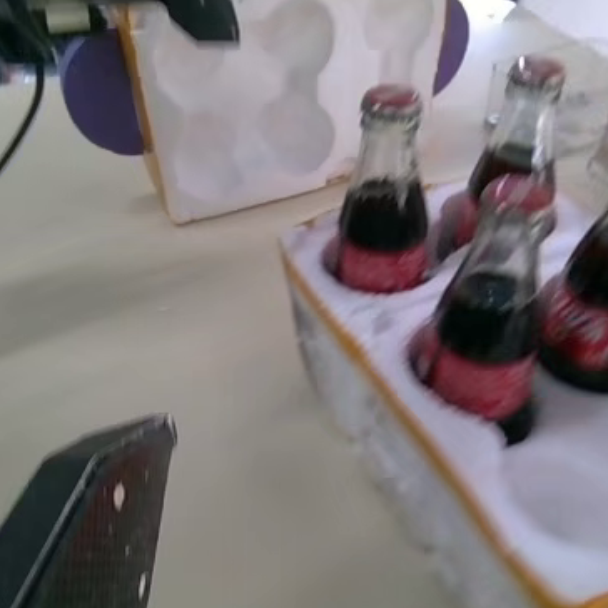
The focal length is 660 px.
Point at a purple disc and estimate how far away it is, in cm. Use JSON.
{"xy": [96, 87], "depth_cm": 48.4}
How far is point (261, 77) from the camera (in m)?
0.50
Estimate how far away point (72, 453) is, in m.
0.08
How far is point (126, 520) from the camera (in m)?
0.08
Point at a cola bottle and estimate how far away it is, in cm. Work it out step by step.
Position in the image: (381, 251)
Opposite edges: (375, 291), (412, 89)
Span in the image = √((412 − 375)² + (291 − 89)²) = 205 px
Actual span ≈ 9.9 cm
Distance from the camera = focal length × actual span ÷ span in the image = 660 × 9.9 ÷ 205 = 31.9 cm
